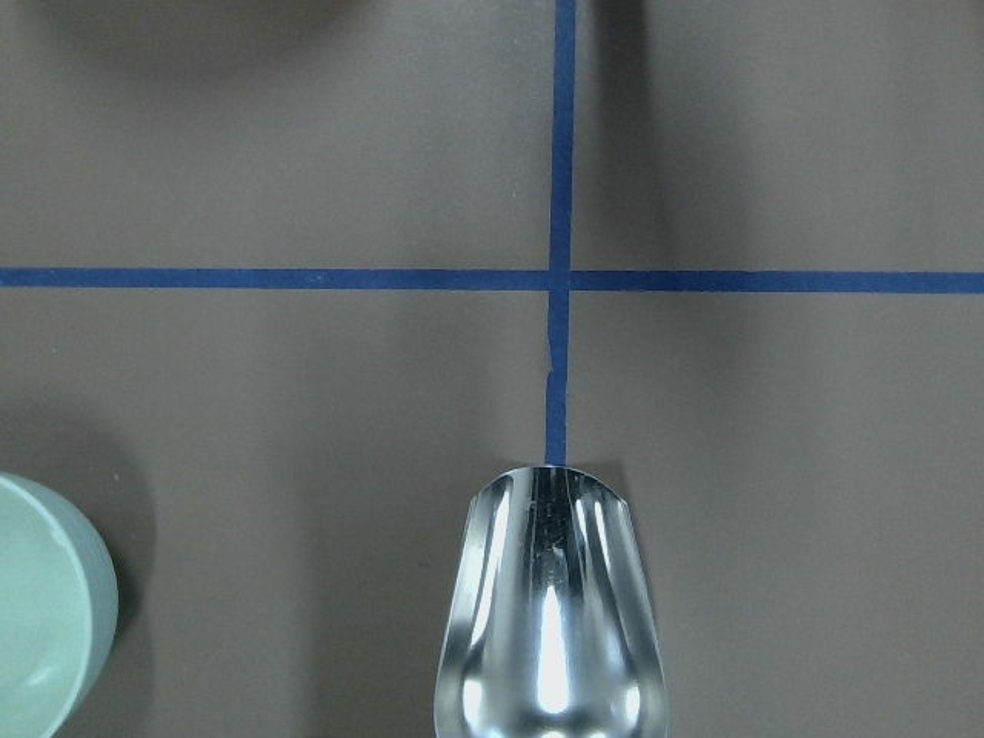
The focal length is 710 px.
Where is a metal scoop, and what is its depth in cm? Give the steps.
Location: (551, 652)
Endpoints: (452, 602), (649, 602)
Size in pixels = 649 − 452 = 197 px
Actual size ≈ 8.9 cm
Distance = focal length × actual size ÷ size in pixels = 710 × 8.9 ÷ 197 = 32.1 cm
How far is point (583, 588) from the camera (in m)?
0.316
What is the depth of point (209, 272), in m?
0.362
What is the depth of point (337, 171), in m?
0.359
